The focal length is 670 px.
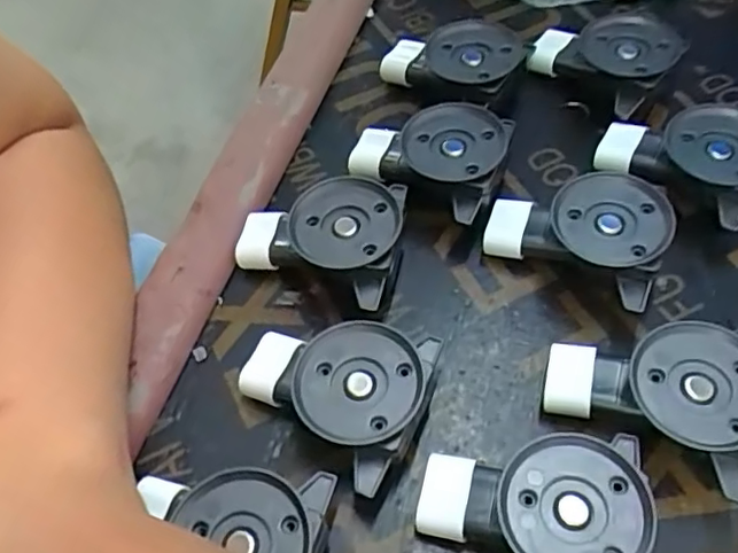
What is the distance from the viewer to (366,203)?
0.835ft

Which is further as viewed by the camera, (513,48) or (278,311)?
(513,48)

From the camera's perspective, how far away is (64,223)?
0.263 meters

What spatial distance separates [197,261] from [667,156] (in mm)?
196

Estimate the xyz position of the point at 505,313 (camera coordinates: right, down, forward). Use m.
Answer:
(0.052, 0.014, 0.258)

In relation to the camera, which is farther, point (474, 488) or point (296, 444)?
point (296, 444)

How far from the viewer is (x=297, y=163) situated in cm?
30.8

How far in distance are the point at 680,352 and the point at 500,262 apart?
7.6 cm

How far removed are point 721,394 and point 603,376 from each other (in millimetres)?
36

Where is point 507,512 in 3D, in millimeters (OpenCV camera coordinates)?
(40, 68, 193)

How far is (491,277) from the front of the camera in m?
0.266

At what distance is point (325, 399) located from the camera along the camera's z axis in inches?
8.50

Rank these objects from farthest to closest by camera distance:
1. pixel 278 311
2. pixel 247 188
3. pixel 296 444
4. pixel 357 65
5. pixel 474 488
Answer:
pixel 357 65, pixel 247 188, pixel 278 311, pixel 296 444, pixel 474 488

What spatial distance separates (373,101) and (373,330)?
5.68 inches

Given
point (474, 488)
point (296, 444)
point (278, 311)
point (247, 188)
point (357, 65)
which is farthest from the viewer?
point (357, 65)

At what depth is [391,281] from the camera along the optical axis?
0.259 meters

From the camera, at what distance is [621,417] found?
0.222m

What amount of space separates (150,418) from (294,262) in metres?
0.078

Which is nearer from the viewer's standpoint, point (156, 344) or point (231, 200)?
point (156, 344)

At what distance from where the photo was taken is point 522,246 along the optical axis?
0.860 ft

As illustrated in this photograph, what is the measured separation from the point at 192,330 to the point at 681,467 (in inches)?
7.07

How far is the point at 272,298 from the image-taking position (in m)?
0.268

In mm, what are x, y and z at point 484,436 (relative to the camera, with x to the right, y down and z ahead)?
(40, 55, 232)
